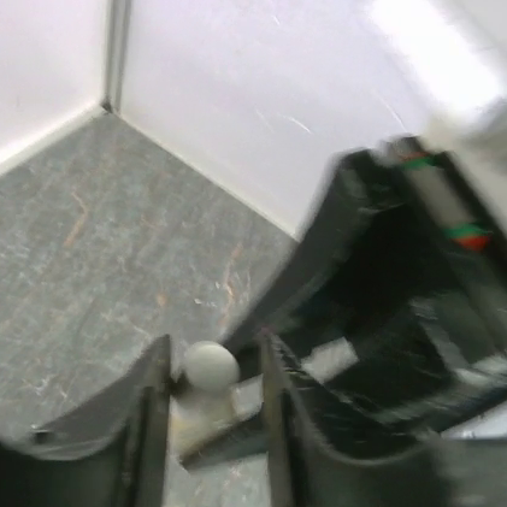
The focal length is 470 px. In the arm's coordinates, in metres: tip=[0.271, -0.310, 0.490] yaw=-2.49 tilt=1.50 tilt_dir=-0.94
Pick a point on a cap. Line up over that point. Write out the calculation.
Cap: at (210, 365)
Spot straight below the gripper: (219, 347)
Offset right in the picture ≈ -0.005 m
Offset up in the picture ≈ -0.011 m
Picture right, in the arm's axes = (cos(yaw), sin(yaw)) = (cos(-2.49), sin(-2.49)) = (-0.795, -0.606)
Picture up, in the arm's axes = (-sin(yaw), cos(yaw)) = (0.606, -0.795)
Move = offset right * picture right + offset up * picture up = -0.005 * (-0.795, -0.606) + (-0.011) * (0.606, -0.795) = (-0.003, 0.012) m
Goal = tip + move = (0.271, -0.310) + (-0.003, 0.012) = (0.268, -0.298) m
Distance to move = sqrt((-0.003)^2 + 0.012^2) = 0.012 m
Lined up to begin with (within 0.02 m)? 0.012 < 0.02, so yes
